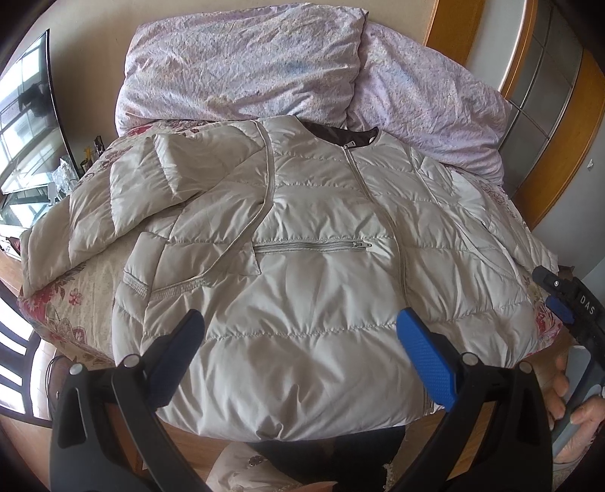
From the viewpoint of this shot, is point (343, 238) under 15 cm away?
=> Nope
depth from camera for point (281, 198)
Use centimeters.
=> 27.7 cm
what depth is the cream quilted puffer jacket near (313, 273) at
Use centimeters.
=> 22.2 cm
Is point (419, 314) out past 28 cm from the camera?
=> Nope
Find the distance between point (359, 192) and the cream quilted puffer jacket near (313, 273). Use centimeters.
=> 16.0 cm
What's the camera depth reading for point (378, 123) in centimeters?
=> 49.2 cm
